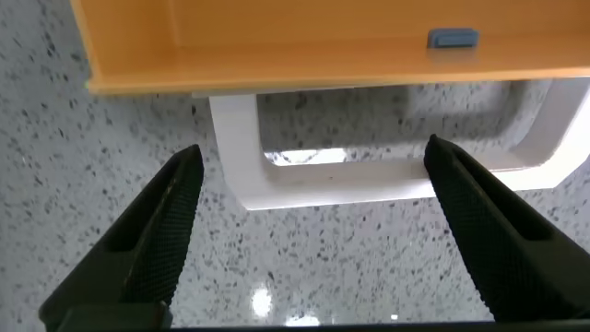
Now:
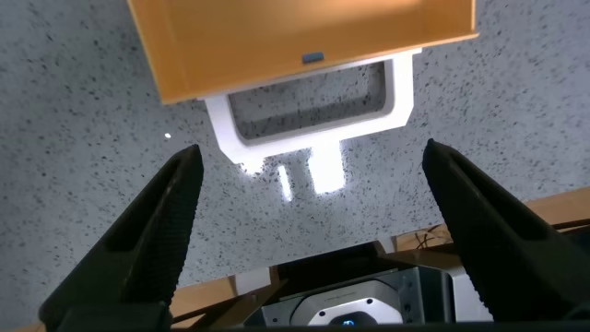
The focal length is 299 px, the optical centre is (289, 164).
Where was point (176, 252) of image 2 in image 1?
on the gripper
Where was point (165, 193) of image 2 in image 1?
on the gripper
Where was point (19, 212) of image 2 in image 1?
out of view
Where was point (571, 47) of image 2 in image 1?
out of view
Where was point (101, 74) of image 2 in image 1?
[109, 226]
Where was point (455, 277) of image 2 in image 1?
out of view
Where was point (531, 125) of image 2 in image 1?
out of view
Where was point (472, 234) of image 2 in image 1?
on the gripper
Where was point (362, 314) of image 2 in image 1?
out of view
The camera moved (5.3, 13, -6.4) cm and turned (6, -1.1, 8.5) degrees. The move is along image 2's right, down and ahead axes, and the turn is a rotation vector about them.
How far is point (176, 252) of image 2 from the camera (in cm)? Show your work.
Match in image 1: it moves with the camera, so can't triangulate
Depth ≈ 9.1 cm
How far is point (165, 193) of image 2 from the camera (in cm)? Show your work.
Match in image 1: it moves with the camera, so can't triangulate
Depth ≈ 8.9 cm
